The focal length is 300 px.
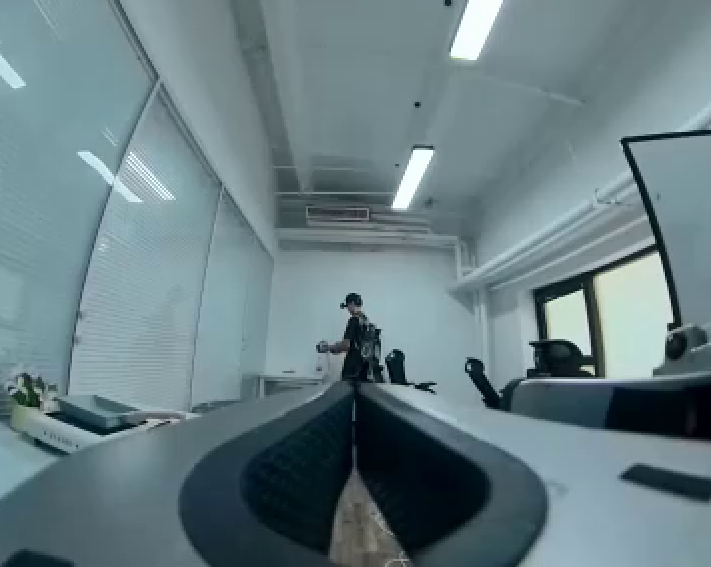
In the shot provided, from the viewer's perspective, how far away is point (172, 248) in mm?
1630

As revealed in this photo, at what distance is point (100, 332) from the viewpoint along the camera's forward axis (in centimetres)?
106.7

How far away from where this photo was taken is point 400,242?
446.3 cm

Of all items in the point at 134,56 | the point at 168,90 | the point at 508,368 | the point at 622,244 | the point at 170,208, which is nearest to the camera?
the point at 134,56

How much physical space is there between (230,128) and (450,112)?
2.016m

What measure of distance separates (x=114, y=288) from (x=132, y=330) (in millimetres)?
251

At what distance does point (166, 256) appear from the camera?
5.166ft

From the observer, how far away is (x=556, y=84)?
209.4cm

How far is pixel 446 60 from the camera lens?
2.023 meters

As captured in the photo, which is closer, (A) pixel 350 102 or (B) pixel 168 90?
(B) pixel 168 90

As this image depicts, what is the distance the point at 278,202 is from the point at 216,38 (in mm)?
2716

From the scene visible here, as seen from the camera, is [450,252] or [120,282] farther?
[450,252]

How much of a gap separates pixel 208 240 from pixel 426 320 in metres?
3.281

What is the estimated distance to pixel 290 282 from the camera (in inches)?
173.07

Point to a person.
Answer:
(356, 336)

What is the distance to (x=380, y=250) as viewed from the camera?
15.251 ft

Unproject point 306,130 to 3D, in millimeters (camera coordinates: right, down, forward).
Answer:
(-557, -1713, 3086)

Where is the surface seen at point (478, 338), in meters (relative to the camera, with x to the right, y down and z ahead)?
(1.825, 0.853, 4.380)
